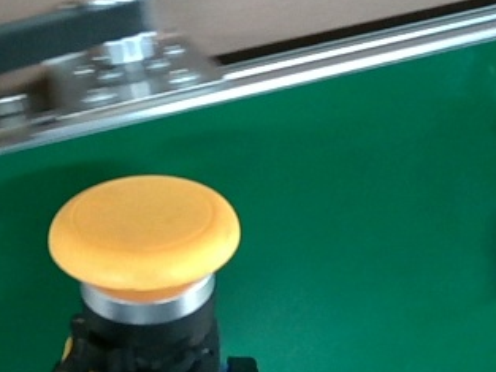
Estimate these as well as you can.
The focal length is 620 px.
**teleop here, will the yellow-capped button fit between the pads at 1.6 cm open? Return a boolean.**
False

